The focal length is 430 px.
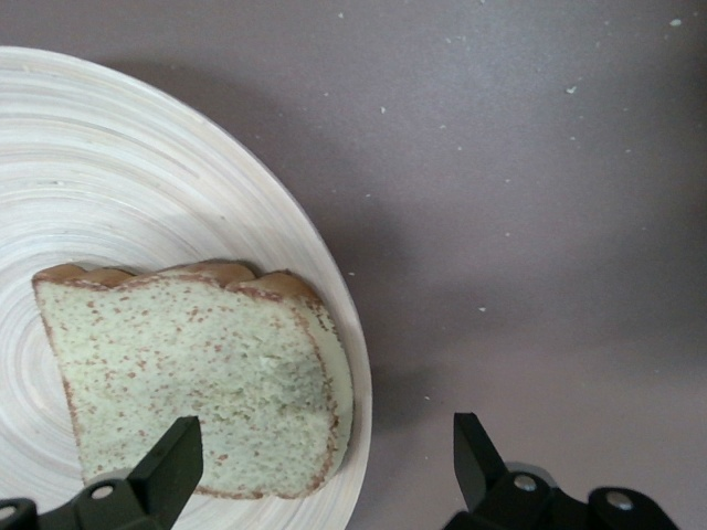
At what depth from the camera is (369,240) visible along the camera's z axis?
208 millimetres

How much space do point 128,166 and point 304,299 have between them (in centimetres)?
9.5

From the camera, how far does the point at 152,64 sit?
19.8cm

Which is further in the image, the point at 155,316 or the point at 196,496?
the point at 196,496

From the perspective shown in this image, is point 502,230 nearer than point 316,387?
No

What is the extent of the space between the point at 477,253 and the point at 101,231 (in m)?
0.179

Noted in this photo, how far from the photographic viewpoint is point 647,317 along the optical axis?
0.683ft

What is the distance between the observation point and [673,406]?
21.8cm

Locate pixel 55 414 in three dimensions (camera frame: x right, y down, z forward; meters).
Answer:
(-0.166, 0.082, 0.234)

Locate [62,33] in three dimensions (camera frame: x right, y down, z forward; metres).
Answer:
(-0.137, -0.109, 0.198)

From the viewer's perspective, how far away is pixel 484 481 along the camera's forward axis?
11.3 centimetres

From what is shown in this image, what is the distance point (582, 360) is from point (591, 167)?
96 millimetres

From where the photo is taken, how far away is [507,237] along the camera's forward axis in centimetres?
20.4

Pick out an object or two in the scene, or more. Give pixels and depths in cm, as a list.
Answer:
- bread (199, 377): 18.5 cm

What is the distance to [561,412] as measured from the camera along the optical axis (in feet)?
0.728

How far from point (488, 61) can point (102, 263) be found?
203 millimetres

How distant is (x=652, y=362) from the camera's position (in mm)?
213

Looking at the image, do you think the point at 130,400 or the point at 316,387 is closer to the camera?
the point at 316,387
